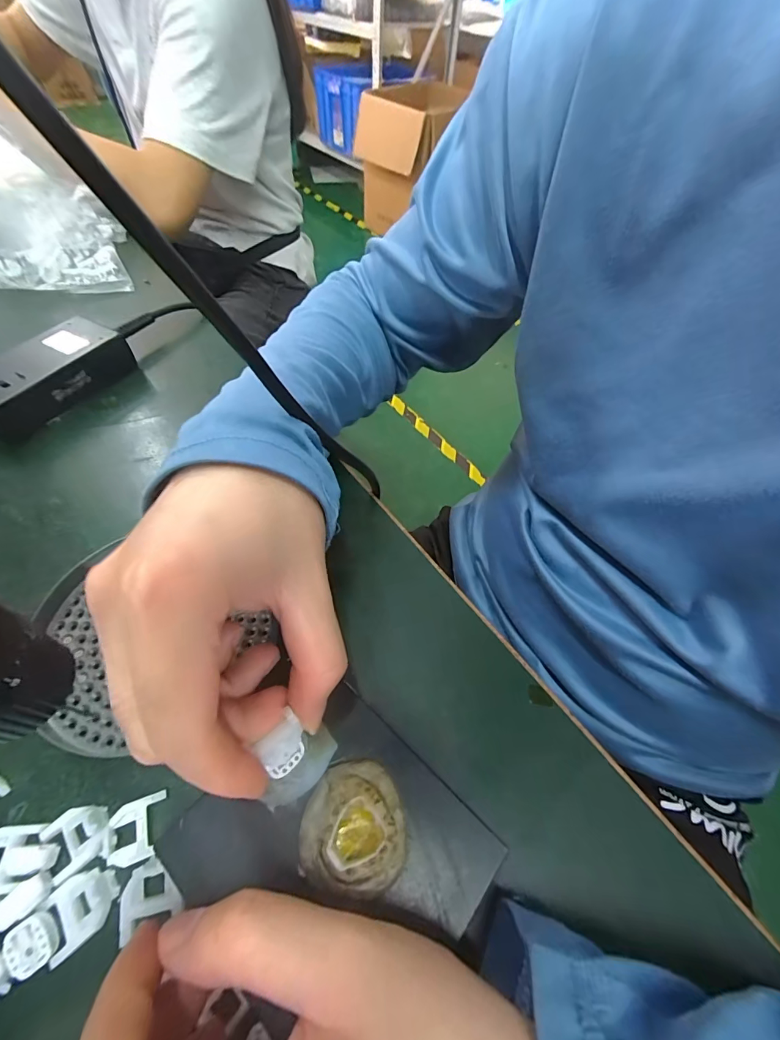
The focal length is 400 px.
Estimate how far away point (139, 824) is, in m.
0.163
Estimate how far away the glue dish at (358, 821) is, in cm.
15.4
